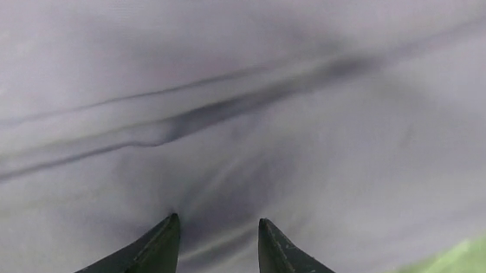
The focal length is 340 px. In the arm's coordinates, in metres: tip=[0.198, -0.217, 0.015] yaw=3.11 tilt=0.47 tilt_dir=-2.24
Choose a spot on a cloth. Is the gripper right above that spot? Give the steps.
Cloth: at (331, 106)
Where the gripper would land: (212, 212)
Offset right in the image ~ 0.052 m
Offset up in the image ~ 0.048 m
Image right, in the arm's axes = (cos(yaw), sin(yaw)) = (cos(3.11), sin(3.11)) = (-1.000, 0.032)
Image up, in the arm's axes = (-sin(yaw), cos(yaw)) = (-0.032, -1.000)
Move = offset right * image right + offset up * image up = 0.052 * (-1.000, 0.032) + 0.048 * (-0.032, -1.000) = (-0.054, -0.046) m
Goal = tip + move = (0.198, -0.217) + (-0.054, -0.046) = (0.144, -0.263) m
Distance to move = sqrt((-0.054)**2 + (-0.046)**2) = 0.071 m
Lined up (within 0.02 m)? 0.071 >= 0.02, so no
